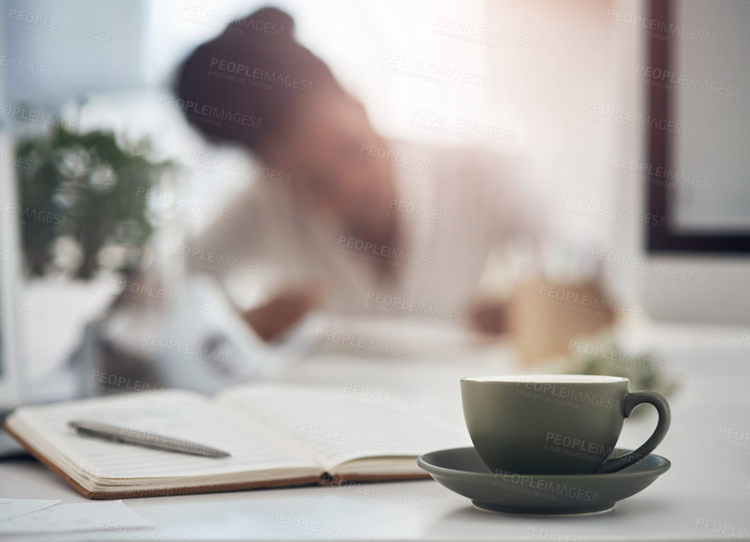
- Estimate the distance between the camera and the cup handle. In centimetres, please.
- 64.8 centimetres, roughly.
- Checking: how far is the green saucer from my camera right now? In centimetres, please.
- Estimated at 61.9 centimetres.
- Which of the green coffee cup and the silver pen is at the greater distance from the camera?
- My answer is the silver pen.
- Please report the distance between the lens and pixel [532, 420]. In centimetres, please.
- Somewhere near 63.4 centimetres.
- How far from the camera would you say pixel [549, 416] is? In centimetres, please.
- 63.0 centimetres.
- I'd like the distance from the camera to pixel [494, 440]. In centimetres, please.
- Roughly 64.7 centimetres.
